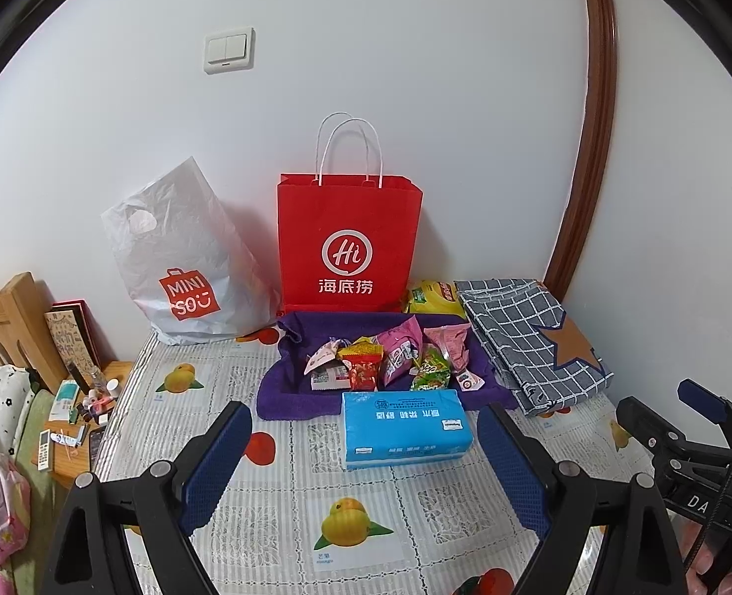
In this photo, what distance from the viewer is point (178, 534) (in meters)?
0.041

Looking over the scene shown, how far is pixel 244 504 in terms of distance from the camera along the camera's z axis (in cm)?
27.0

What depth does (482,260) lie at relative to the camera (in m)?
0.692

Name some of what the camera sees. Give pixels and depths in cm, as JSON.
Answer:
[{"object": "soft purple cloth tray", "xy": [280, 403], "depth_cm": 37.8}, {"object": "blue soft-pack tissue brick", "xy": [404, 429], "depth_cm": 32.6}]

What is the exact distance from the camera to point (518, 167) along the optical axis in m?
0.576

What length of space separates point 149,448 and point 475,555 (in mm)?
437

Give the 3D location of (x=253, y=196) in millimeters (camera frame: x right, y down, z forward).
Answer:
(-211, -193, 527)

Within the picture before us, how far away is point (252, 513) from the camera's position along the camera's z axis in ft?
0.858

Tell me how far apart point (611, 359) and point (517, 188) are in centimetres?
46.2

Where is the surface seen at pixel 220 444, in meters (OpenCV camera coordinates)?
(-0.045, 0.044, 0.078)

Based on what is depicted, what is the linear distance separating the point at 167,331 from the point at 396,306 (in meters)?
0.435

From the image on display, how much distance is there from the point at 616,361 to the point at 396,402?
580mm

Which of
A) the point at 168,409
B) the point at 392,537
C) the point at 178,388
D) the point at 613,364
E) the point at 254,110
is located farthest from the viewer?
the point at 613,364

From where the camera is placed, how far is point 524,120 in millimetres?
515

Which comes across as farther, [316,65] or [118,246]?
[316,65]

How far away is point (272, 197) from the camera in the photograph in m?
0.536

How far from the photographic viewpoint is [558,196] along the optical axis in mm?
626

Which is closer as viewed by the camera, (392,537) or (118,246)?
(392,537)
